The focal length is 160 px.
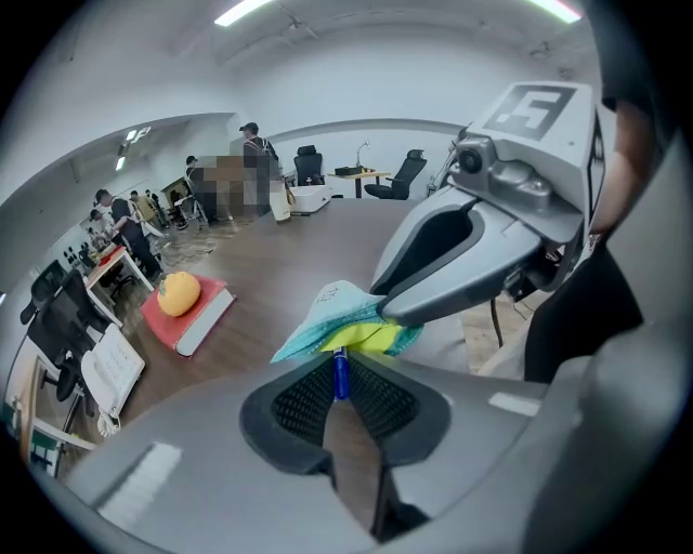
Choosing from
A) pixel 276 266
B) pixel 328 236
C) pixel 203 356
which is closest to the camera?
pixel 203 356

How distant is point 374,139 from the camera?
2166mm

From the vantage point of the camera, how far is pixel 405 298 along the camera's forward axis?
0.09 m

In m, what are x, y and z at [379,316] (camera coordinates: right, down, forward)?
(0.027, 0.030, 0.112)

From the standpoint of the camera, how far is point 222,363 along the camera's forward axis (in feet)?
0.75

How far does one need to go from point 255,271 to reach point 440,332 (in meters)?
0.46

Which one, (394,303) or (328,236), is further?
(328,236)

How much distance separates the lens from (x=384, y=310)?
0.330 feet

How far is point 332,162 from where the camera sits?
2586mm

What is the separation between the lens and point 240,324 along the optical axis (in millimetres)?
293

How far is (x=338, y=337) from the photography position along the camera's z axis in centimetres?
11.0

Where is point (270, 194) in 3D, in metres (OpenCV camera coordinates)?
(-0.293, -0.328, 0.596)

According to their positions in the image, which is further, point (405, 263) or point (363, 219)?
point (363, 219)

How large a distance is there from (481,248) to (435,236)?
45 mm

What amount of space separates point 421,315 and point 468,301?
2.8cm

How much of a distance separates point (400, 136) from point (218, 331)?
3.11 m

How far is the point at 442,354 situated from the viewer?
8.55 inches

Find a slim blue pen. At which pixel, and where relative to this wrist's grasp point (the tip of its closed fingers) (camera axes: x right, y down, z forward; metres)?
(339,381), offset (-0.010, 0.023, -0.007)
